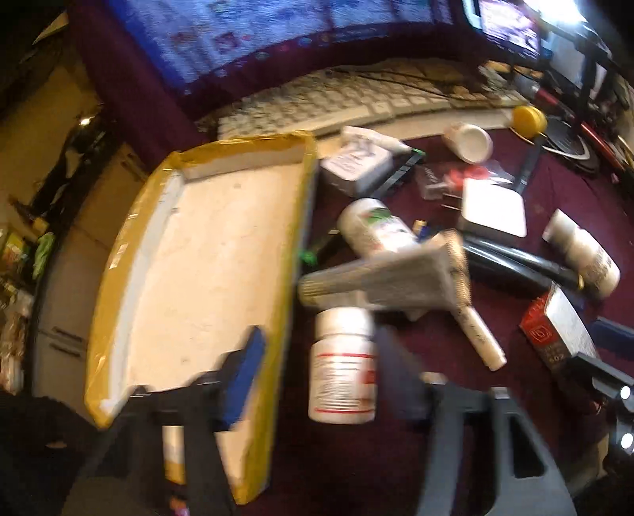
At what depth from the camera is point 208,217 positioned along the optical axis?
245 mm

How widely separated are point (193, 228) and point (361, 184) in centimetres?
18.5

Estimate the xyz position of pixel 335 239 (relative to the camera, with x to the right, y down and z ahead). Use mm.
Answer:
(13, -20, 174)

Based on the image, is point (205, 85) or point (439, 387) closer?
point (439, 387)

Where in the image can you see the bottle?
[342,365]

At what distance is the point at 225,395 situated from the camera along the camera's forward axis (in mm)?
68

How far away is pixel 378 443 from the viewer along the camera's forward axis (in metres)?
0.121

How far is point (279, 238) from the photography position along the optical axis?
20.8cm

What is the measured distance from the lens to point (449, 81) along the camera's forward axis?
227 mm

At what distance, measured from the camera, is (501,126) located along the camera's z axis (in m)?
0.205

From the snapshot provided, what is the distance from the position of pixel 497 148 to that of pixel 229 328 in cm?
33.1

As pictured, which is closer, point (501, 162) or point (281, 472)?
point (281, 472)

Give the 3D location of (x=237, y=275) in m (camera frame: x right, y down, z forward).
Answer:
(-0.070, 0.007, 0.202)

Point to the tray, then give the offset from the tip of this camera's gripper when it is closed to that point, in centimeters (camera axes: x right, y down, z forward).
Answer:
(198, 245), offset (-12.4, -5.8, 10.0)

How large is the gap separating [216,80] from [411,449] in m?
0.440

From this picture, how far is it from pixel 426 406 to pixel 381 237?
4.33 inches

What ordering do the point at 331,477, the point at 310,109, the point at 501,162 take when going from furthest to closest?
the point at 310,109, the point at 501,162, the point at 331,477

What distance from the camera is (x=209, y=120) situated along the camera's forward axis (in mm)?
297

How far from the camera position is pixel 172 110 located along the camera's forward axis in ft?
0.740
